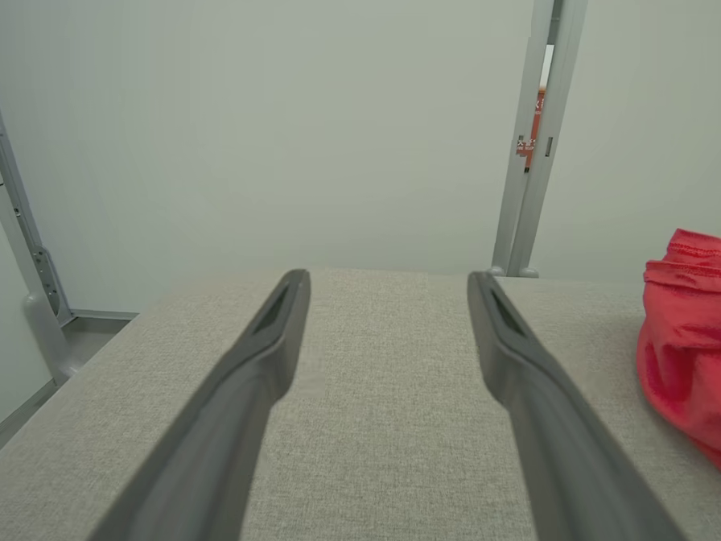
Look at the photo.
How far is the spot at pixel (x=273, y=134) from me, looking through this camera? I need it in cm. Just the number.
70.9
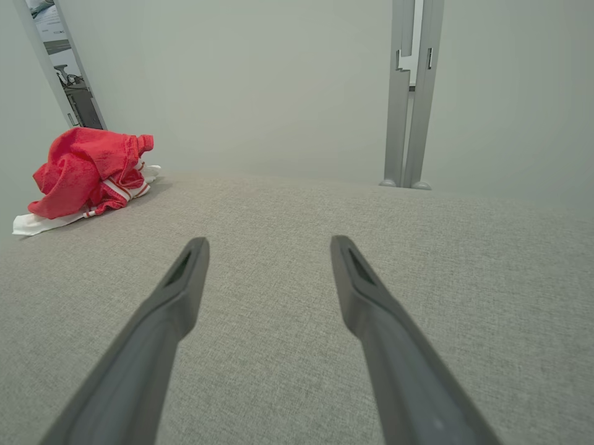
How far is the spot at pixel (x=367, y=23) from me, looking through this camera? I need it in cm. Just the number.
58.0
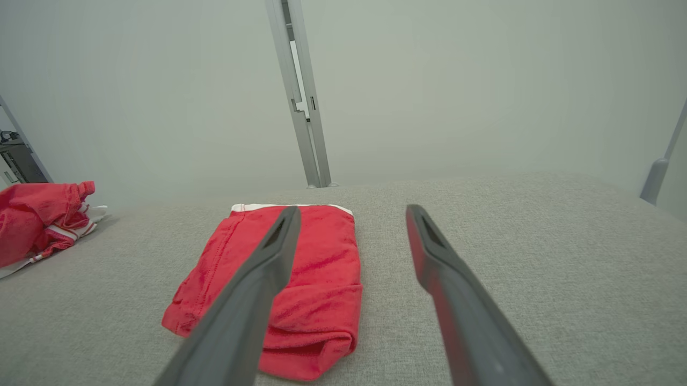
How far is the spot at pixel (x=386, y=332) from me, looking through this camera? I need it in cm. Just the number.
22.2
